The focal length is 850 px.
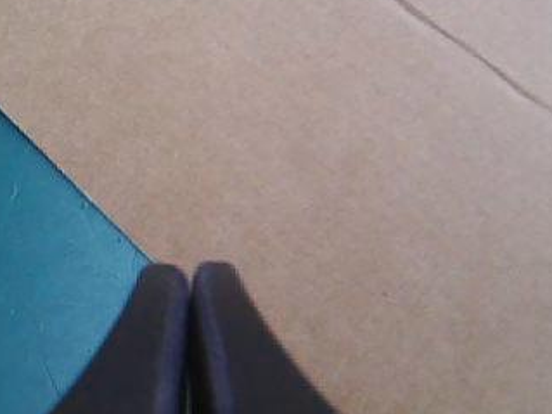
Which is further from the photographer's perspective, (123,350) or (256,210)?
(256,210)

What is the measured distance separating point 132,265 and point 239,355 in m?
0.147

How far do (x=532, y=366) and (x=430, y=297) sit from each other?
0.029m

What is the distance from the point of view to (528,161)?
0.831 feet

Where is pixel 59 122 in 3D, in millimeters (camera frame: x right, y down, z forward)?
(-64, -25, 248)

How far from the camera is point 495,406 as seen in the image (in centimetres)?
23.4

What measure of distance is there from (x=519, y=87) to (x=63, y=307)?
146mm

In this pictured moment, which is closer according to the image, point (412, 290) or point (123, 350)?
point (123, 350)

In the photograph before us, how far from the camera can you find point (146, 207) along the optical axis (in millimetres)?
242

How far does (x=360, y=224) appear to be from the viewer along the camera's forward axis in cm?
24.5

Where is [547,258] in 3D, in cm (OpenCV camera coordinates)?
(7.2, 1.3, 24.6)

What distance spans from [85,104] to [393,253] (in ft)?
0.322

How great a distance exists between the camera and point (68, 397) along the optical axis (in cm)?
8.6

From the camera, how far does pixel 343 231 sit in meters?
0.244

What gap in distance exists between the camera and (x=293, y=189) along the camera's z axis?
246 mm

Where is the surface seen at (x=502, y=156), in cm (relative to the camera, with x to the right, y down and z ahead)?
(6.4, -1.5, 25.3)

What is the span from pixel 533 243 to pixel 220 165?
3.45 inches

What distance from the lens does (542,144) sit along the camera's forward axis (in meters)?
0.255

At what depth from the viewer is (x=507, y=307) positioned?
9.50 inches

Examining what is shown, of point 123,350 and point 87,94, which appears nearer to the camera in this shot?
point 123,350
